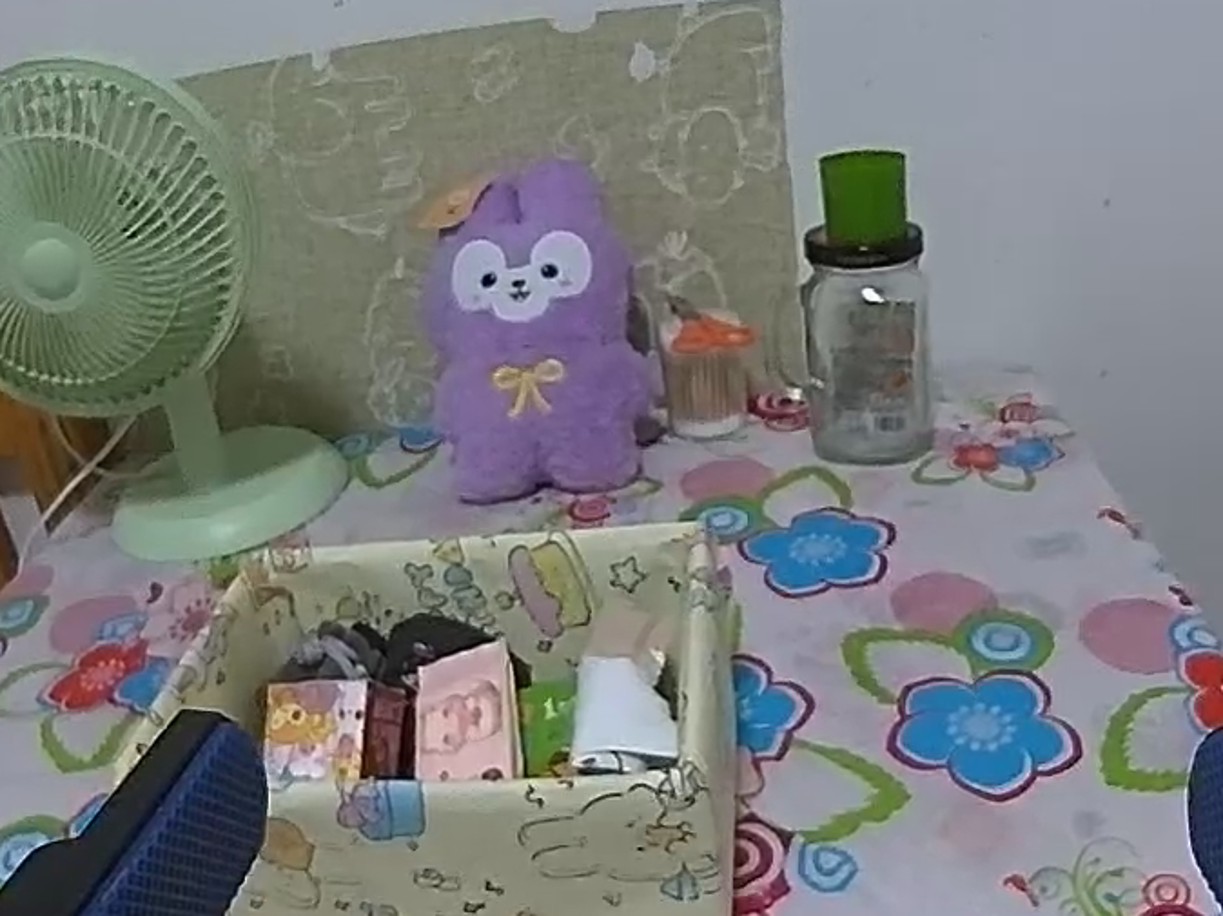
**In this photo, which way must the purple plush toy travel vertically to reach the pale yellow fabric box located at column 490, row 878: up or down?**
down

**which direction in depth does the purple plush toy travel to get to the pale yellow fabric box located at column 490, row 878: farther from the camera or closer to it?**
closer

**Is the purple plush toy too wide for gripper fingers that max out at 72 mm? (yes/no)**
Yes.

